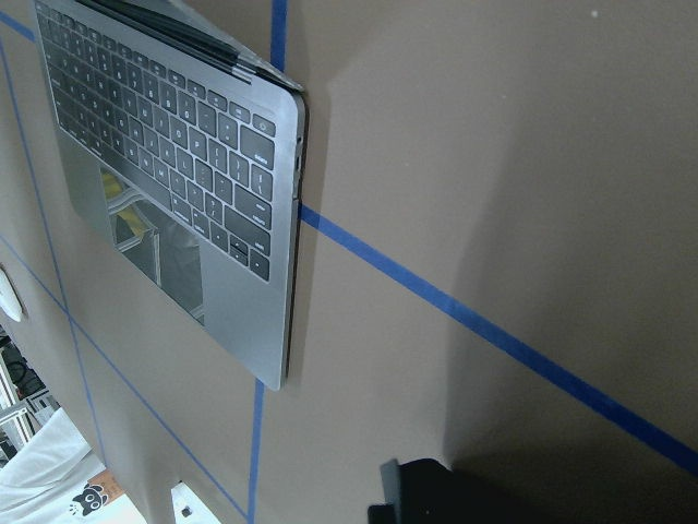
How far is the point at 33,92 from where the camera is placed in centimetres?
47.7

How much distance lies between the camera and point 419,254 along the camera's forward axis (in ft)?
0.744

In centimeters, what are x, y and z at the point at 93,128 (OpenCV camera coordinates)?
(-20.2, -10.4, 39.7)

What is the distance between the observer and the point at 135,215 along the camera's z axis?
405 mm

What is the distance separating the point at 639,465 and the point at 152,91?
1.058 feet

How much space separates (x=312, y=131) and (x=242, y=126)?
4.4 centimetres

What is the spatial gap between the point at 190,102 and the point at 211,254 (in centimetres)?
10.1

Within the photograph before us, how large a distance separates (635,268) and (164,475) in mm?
693

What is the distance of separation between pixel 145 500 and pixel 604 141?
909 millimetres

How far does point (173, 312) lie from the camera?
44.7 centimetres

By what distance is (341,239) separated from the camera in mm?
259

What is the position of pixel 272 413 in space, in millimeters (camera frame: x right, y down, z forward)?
(-60, 118, 389)

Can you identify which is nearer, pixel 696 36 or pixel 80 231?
pixel 696 36

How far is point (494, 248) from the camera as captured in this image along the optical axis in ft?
0.654

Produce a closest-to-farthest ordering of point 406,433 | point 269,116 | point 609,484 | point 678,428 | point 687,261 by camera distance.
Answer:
point 687,261 < point 678,428 < point 609,484 < point 269,116 < point 406,433

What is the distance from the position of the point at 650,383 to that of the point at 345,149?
15.5 cm

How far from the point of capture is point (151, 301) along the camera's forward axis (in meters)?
0.474

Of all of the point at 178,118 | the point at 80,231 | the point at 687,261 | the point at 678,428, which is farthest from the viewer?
the point at 80,231

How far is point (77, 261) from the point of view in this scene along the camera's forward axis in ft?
1.918

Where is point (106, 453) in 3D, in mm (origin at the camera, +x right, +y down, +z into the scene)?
(-441, 351, 911)

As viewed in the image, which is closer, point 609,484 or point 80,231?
point 609,484

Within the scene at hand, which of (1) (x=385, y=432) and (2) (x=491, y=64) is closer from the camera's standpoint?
(2) (x=491, y=64)

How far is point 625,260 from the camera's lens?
0.167 metres
